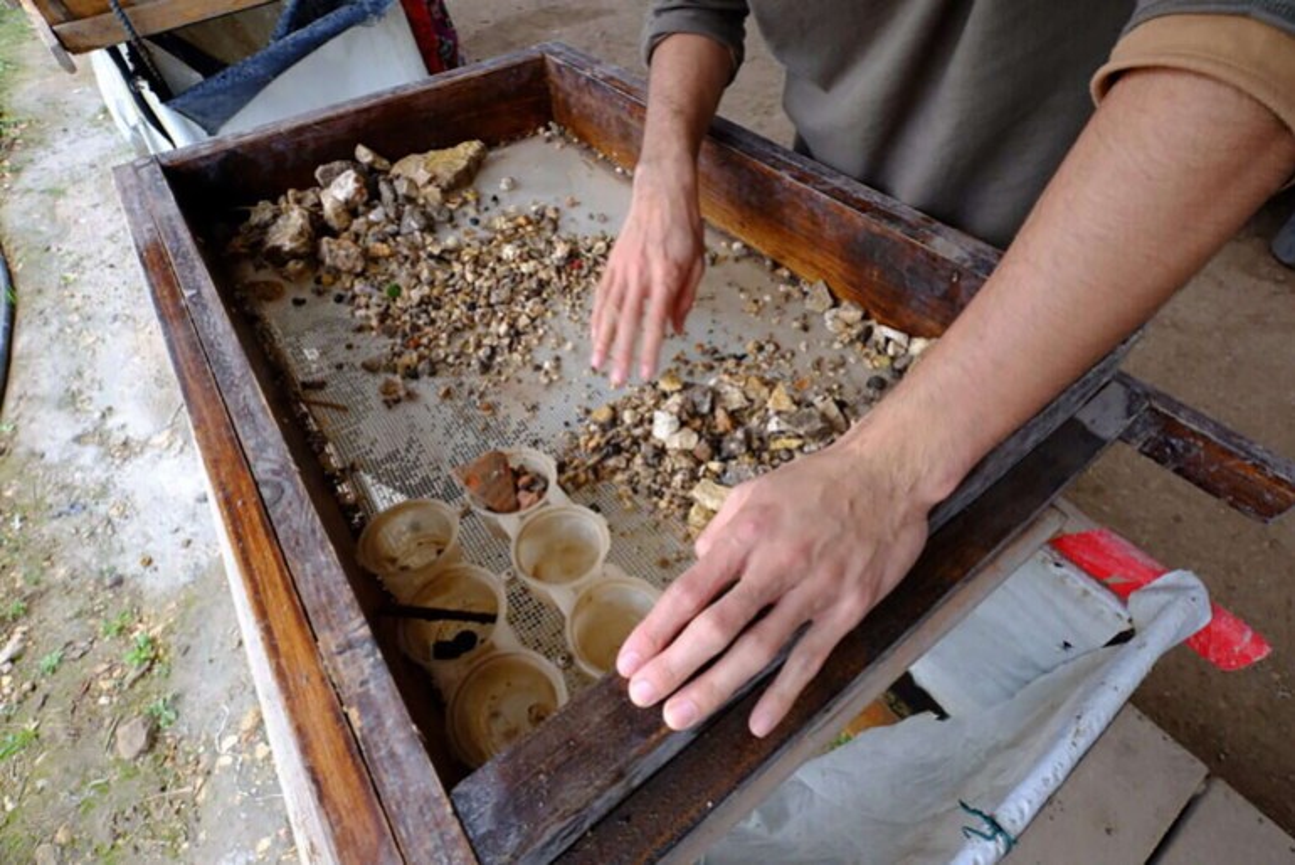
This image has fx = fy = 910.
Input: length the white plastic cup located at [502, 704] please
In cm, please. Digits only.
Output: 8.2
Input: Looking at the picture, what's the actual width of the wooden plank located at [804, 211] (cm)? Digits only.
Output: 8.5
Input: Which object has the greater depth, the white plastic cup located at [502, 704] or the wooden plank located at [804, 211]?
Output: wooden plank
